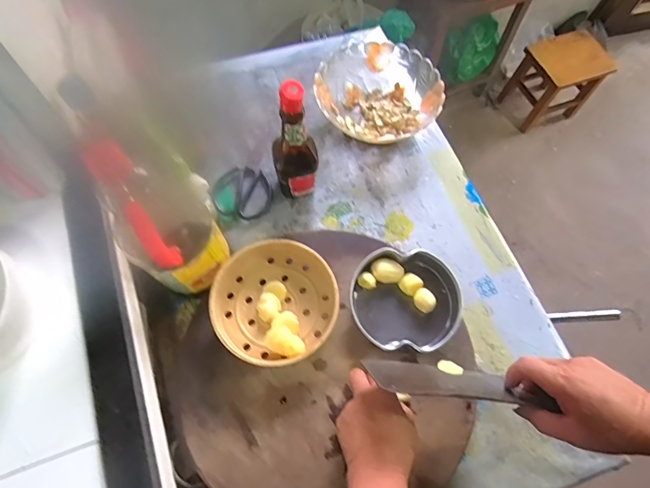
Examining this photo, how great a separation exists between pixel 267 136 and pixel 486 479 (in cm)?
61.7

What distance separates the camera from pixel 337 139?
0.727 meters

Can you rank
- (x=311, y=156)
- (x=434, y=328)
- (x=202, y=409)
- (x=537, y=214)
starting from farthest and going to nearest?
(x=537, y=214) > (x=311, y=156) > (x=434, y=328) > (x=202, y=409)

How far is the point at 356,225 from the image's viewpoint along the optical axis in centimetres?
65.4

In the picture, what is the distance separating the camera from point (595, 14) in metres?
2.035

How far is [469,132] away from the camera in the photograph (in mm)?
1884

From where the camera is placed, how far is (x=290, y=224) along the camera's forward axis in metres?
0.656

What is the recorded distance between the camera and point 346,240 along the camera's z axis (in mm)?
581

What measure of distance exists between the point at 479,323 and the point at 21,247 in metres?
0.602

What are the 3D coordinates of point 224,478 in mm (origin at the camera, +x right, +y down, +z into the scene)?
(-117, 273, 466)

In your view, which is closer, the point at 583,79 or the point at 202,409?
the point at 202,409

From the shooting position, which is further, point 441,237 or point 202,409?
point 441,237

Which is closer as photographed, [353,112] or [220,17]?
[353,112]

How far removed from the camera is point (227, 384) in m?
0.500

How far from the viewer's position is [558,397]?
37.3 cm

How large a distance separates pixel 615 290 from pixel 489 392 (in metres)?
1.376

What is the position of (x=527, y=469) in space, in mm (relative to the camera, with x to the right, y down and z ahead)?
(262, 292, 519)

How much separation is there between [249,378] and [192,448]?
101 millimetres

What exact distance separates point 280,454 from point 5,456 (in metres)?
0.274

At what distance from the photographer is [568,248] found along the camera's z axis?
5.016 feet

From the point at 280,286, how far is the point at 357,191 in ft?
0.761

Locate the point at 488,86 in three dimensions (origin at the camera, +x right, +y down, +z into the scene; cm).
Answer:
(69.5, -66.9, 170.7)

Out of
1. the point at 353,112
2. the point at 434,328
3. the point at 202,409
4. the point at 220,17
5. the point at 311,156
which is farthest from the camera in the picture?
the point at 220,17
